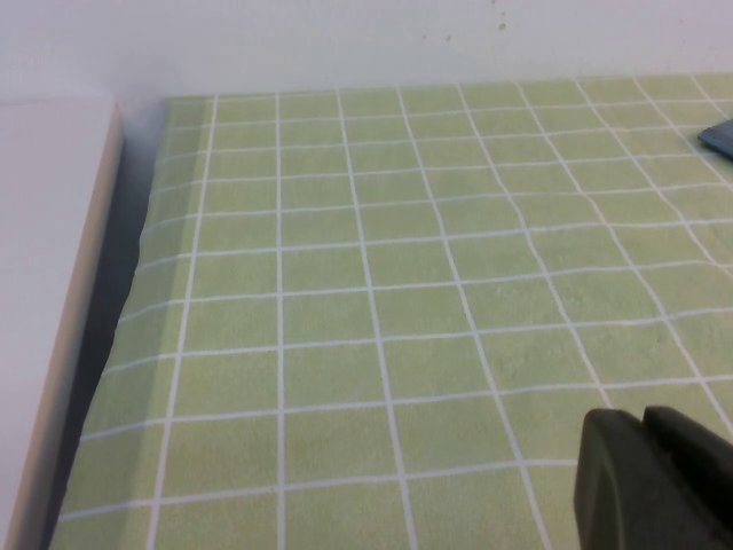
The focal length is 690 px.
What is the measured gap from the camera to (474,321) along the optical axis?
38.1cm

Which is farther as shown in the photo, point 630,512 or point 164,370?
point 164,370

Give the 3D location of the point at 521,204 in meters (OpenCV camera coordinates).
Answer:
(0.110, -0.056, 0.480)

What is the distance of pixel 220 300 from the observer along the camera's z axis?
39.9cm

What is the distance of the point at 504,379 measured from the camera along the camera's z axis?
34.6cm

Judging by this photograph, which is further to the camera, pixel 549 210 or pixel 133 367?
pixel 549 210

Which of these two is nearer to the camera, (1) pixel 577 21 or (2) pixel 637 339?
(2) pixel 637 339

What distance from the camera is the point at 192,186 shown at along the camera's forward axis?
0.505 metres

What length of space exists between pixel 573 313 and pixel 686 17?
39.9 cm

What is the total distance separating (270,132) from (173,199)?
0.398 feet

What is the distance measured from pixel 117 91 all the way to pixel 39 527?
0.426 m

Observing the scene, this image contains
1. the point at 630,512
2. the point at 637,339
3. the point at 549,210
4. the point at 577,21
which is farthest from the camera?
the point at 577,21

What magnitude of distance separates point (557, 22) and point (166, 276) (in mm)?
423

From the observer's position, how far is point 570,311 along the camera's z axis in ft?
1.271

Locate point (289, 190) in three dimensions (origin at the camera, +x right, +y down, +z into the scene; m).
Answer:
(-0.053, -0.068, 0.498)

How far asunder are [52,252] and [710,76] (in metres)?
0.593

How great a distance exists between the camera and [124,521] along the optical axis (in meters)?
0.286

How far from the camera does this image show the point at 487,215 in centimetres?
46.8

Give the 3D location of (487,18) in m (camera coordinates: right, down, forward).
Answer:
(0.109, -0.234, 0.612)

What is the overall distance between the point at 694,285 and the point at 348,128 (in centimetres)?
29.7

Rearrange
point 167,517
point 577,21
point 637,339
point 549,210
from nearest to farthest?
1. point 167,517
2. point 637,339
3. point 549,210
4. point 577,21

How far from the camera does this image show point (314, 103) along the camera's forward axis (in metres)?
0.616

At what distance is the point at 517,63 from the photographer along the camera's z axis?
644 mm
